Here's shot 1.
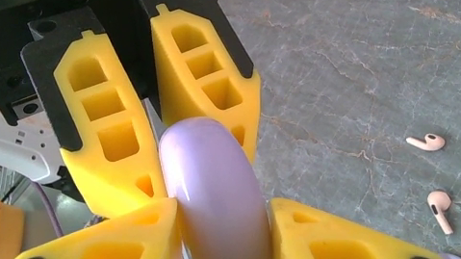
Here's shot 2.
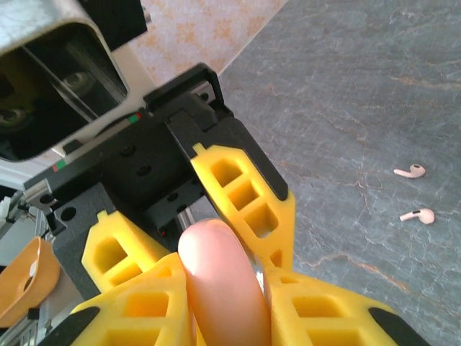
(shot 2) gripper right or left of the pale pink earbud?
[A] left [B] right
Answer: A
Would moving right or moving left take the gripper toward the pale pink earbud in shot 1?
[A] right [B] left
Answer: A
